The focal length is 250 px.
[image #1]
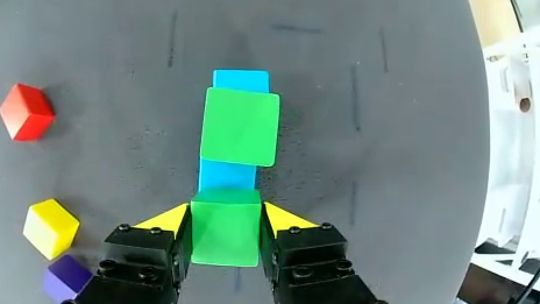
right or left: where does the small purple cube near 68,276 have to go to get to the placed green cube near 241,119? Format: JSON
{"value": "right"}
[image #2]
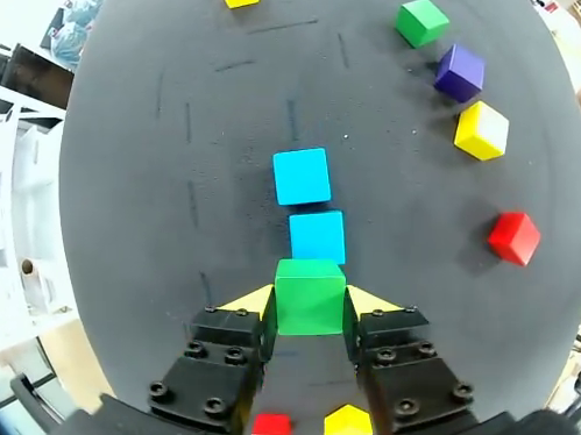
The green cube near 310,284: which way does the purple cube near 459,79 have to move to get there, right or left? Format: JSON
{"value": "left"}
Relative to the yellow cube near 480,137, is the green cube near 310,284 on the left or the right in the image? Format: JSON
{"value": "left"}
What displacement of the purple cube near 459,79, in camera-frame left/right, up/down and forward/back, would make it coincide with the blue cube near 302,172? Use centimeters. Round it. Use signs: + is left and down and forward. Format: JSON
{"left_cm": 11, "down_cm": 7, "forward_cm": 0}
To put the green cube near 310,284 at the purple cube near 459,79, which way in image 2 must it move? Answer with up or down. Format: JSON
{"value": "up"}
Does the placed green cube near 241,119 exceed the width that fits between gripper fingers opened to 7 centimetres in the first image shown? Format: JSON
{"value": false}
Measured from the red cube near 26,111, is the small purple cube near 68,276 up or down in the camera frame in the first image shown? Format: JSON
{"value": "down"}
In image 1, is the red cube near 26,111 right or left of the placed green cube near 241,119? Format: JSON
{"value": "left"}
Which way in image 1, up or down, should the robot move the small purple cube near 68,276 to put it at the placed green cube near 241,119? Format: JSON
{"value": "up"}
